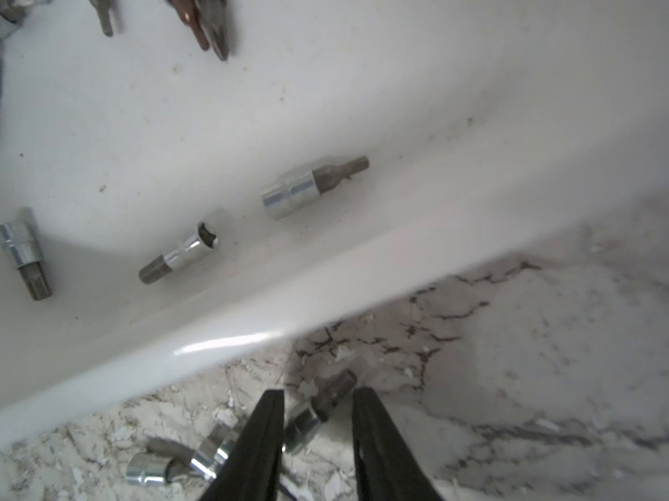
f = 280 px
How much is the distance from the spot at (113, 211) to the worktop at (537, 347), in centimetres? Tell me briefly.
Answer:
Best guess: 15.4 centimetres.
How much is the distance from the spot at (108, 420) to the spot at (422, 57), in centimetres? Tell me briefly.
Answer:
Best guess: 18.2 centimetres.
How much is the distance from the spot at (312, 76) to the spot at (306, 67), in centimetres? Tell me briefly.
Answer:
Best guess: 0.3 centimetres.
How much is the distance from the spot at (427, 300) to the spot at (27, 128), in centimetres? Tell me briefly.
Answer:
Best guess: 17.2 centimetres.
Distance of the worktop at (537, 347) from the lens, in centimetres? Tell me briefly.
Answer:
Roughly 8.9 centimetres.
Let me know whether the spot at (113, 211) is farther from the camera than 7 centimetres.
Answer:
yes
